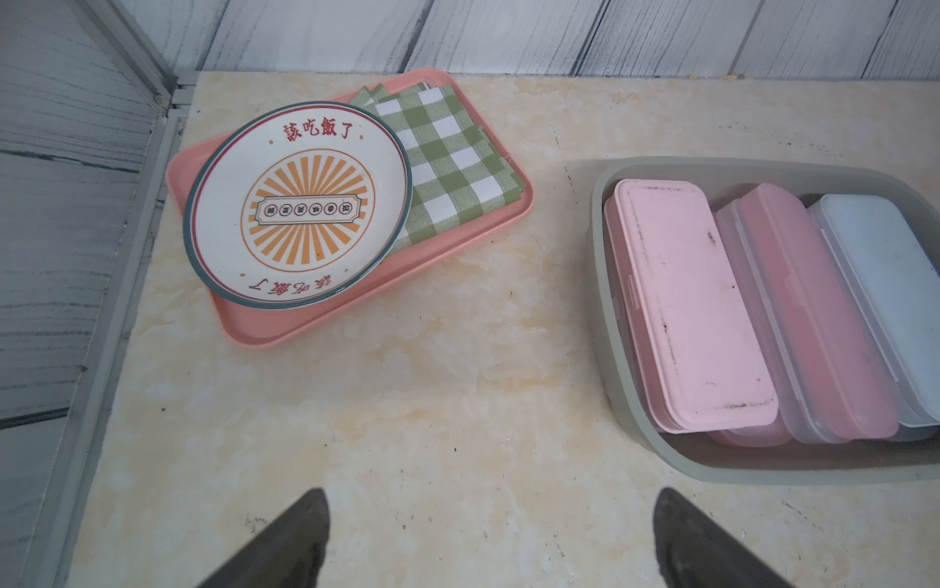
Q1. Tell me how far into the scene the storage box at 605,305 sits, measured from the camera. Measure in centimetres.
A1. It's 24.0 centimetres away.

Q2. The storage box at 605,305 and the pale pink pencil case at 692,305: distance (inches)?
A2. The distance is about 2.9 inches.

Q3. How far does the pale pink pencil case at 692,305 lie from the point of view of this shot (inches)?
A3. About 10.0 inches.

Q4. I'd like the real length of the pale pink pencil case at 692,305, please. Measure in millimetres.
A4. It's 196 millimetres long.

